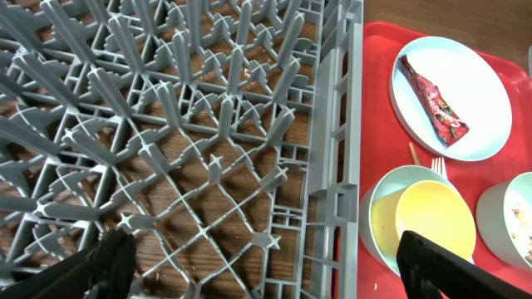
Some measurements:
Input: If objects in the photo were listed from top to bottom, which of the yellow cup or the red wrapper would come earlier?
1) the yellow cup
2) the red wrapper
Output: 2
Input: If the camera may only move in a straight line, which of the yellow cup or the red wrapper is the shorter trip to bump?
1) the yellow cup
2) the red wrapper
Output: 1
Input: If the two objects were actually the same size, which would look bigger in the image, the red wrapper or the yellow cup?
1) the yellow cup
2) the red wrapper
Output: 1
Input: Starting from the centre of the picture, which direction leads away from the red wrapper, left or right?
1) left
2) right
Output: 1
